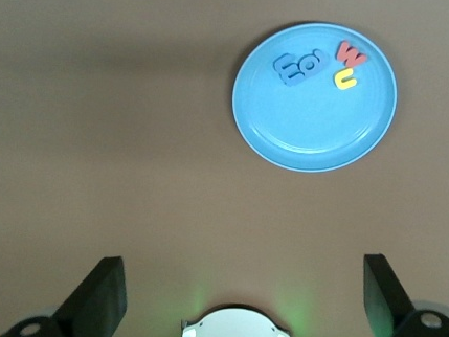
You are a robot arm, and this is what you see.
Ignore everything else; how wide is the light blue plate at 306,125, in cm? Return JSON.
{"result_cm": 19.7}
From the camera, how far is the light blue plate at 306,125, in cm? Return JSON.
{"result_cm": 52.3}
